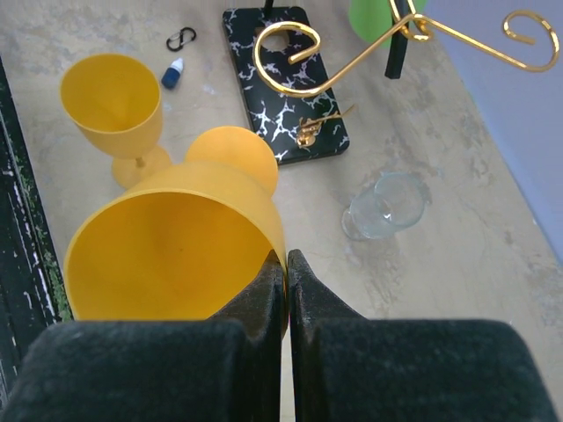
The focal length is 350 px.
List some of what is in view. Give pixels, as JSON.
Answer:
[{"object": "clear tumbler", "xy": [387, 204]}, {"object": "glass", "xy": [167, 246]}]

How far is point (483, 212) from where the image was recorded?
1.865 ft

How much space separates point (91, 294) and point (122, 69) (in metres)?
0.275

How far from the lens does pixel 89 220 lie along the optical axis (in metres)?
0.121

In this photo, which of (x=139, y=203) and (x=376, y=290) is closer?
(x=139, y=203)

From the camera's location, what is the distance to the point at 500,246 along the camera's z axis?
0.558 metres

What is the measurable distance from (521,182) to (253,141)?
55.4 centimetres

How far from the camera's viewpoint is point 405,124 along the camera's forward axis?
0.578 m

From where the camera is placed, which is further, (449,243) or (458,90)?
(458,90)

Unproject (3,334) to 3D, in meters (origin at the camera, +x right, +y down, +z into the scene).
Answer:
(-0.312, 0.131, 0.375)

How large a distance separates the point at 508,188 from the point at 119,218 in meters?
0.640

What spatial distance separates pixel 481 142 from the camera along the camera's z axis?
0.606m

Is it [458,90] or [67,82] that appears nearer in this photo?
[67,82]

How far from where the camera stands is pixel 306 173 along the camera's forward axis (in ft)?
1.683

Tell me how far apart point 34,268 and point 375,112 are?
527 mm

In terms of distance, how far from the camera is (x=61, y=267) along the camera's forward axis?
409mm

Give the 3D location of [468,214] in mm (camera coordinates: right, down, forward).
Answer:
(295, -1, 560)

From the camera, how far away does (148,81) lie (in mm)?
332
